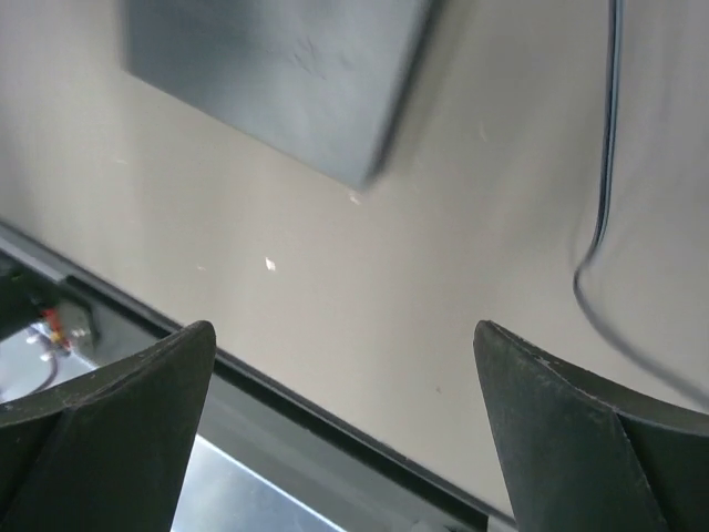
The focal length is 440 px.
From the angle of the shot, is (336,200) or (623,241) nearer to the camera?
(623,241)

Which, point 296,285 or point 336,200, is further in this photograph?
point 296,285

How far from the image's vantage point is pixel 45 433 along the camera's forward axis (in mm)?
66

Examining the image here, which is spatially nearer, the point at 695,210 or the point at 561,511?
the point at 561,511

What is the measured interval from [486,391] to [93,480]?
0.106 meters

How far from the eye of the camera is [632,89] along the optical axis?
168 millimetres

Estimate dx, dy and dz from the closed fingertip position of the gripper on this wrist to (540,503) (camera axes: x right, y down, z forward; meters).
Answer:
(0.046, 0.033, -0.051)

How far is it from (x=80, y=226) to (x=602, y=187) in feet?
1.391

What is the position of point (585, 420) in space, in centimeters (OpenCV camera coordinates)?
(4.3, 2.8, 8.0)

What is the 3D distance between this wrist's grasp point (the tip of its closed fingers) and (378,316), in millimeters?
138

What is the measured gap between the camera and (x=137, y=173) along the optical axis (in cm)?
32.6

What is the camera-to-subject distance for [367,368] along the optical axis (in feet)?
1.036

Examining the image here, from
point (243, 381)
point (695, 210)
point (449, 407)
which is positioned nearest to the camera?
point (695, 210)

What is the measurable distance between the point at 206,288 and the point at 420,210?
20.5 centimetres

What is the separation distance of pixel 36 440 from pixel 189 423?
2.53 inches

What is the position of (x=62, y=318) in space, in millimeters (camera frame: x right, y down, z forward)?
(-336, 56, 494)

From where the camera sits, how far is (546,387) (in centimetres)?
9.5

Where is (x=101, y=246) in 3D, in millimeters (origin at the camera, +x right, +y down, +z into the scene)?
(-236, -22, 402)

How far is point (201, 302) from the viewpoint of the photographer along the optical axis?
0.371m

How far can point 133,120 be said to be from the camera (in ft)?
0.988

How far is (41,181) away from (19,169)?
3.0cm

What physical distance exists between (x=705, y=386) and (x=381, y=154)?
196 millimetres

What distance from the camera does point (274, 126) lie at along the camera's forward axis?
22.2 centimetres

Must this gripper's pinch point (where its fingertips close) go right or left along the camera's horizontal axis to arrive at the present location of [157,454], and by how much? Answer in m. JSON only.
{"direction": "left", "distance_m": 0.044}

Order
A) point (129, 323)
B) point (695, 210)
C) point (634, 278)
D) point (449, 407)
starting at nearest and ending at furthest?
point (695, 210), point (634, 278), point (449, 407), point (129, 323)

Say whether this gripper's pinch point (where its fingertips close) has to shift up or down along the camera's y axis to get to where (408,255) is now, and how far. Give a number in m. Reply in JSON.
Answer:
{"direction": "up", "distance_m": 0.028}

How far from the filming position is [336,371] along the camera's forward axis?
13.11 inches
